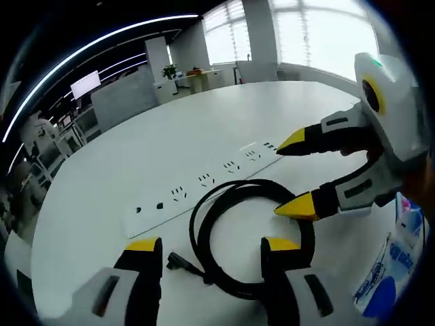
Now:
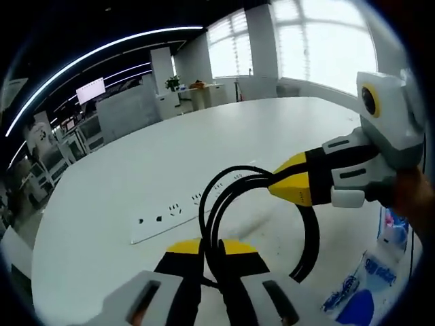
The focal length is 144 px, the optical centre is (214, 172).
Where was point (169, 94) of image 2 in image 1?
[166, 82]
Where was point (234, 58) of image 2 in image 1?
[232, 45]
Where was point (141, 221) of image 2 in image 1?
[138, 209]
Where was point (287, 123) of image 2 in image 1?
[291, 105]
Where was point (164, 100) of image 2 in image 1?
[161, 88]
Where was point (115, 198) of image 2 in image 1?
[111, 187]
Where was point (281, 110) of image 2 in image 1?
[281, 92]
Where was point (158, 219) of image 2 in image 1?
[158, 207]
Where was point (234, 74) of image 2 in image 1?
[231, 60]
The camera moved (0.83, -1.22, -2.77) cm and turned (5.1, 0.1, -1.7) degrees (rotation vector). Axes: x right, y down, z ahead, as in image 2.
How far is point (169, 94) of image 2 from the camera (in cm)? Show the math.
In image 1: (166, 82)
Lens distortion: too large to triangulate
Depth by eye ≈ 243.9 cm
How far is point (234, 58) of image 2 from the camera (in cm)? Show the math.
In image 1: (232, 45)
Lens distortion: too large to triangulate
Depth by eye ≈ 256.9 cm
